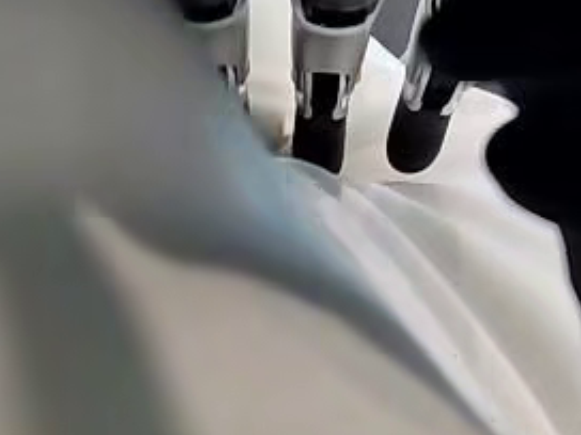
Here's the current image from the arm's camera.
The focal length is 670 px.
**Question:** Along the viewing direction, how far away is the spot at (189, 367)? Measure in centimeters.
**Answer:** 8.5

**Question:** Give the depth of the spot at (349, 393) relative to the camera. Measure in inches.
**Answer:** 3.5

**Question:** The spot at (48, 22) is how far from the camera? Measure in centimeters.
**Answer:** 8.8

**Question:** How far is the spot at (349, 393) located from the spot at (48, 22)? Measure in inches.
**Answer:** 2.5

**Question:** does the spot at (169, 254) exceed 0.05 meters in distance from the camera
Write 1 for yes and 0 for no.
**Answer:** 1

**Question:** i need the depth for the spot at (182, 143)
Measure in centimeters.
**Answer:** 9.9

